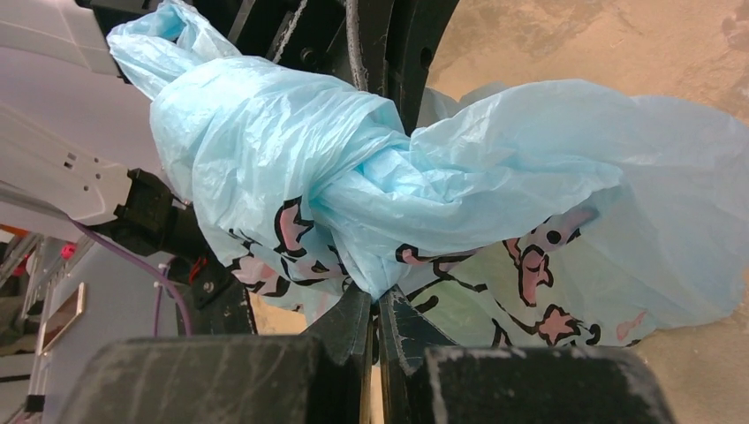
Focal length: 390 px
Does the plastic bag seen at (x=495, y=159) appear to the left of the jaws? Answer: No.
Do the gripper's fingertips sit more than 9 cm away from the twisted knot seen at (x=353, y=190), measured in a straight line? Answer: No.
